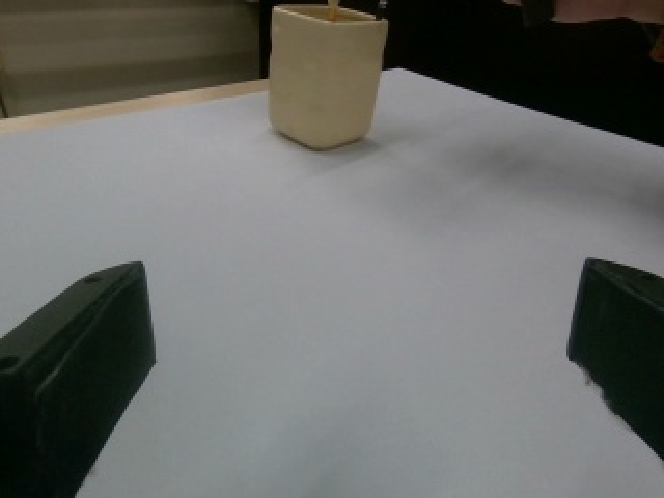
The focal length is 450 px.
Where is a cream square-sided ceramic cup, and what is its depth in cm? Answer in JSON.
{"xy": [326, 57], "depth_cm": 36.3}
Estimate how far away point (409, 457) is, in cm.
17.6
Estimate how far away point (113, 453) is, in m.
0.17
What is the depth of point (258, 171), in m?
0.37
